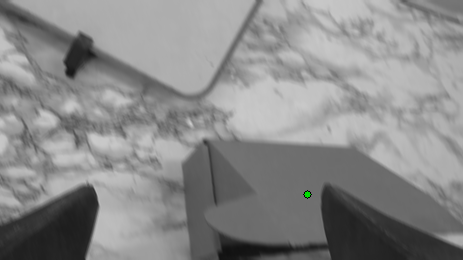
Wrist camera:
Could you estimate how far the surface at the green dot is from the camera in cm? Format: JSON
{"value_cm": 27.1}
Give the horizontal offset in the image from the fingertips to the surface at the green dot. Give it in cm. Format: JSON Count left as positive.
{"left_cm": -6.6}
